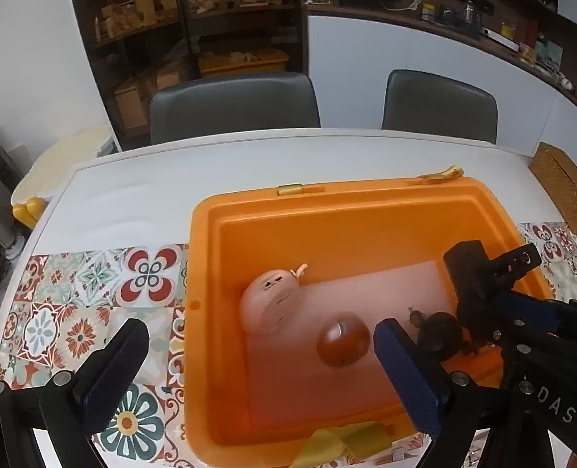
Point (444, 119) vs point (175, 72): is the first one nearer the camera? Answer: yep
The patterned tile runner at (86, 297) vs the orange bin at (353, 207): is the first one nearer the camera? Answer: nope
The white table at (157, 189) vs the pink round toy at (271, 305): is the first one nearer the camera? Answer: nope
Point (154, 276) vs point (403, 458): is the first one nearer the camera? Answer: nope
